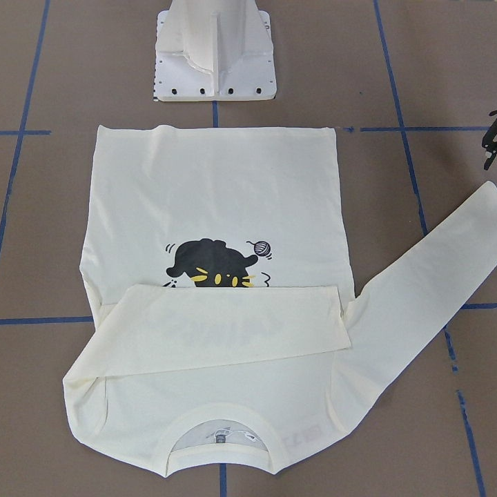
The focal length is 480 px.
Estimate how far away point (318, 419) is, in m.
0.767
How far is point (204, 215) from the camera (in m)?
0.913
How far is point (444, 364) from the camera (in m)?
0.815
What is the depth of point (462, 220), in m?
0.927
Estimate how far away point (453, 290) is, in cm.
87.3
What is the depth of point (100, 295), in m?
0.832
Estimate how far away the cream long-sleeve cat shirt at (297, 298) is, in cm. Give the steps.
Edges: (294, 467), (300, 128)
Physical span ~ 64.7 cm
Apparent span = sqrt((300 - 294)**2 + (467 - 128)**2) = 339 px
Depth = focal length * physical span / apparent span = 480 * 64.7 / 339 = 91.6 cm
